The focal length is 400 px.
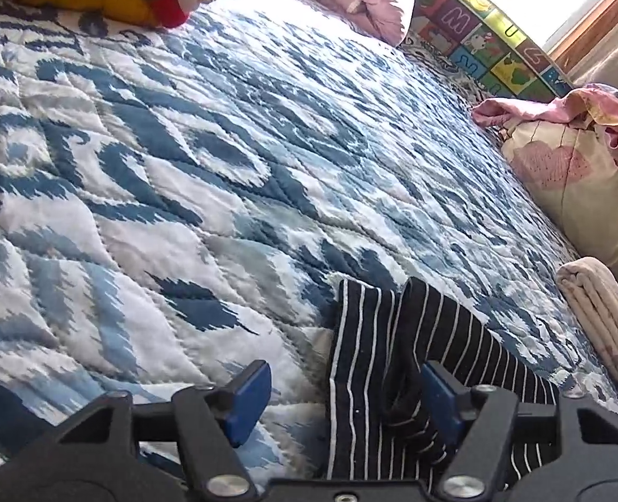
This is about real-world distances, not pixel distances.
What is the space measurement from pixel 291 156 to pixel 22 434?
0.835 feet

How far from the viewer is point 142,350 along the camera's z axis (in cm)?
14.4

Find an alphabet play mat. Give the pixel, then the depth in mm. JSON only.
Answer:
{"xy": [479, 23], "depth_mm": 1391}

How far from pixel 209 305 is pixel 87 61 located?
219 mm

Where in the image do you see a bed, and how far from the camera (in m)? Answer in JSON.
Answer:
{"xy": [141, 157], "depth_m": 0.208}

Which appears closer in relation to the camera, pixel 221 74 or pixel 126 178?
pixel 126 178

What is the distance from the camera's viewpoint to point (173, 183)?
0.687ft

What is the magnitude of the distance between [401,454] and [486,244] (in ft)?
1.115

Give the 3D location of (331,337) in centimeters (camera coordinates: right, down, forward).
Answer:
(1.1, 4.5, 20.4)

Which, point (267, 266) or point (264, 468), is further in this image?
point (267, 266)

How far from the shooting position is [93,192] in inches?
6.93

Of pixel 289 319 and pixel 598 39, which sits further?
pixel 598 39

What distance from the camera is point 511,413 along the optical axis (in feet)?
0.255

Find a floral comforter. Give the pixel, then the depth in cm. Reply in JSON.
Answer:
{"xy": [590, 189], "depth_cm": 79.4}

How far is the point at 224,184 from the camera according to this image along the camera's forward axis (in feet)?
0.762

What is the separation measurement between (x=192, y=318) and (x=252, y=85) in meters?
0.272

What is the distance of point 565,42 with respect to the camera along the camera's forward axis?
1.377 m

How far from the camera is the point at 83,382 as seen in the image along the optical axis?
0.400 feet

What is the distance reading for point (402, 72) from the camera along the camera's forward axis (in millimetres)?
910

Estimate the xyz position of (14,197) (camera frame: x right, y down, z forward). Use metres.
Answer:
(-0.137, -0.027, 0.146)
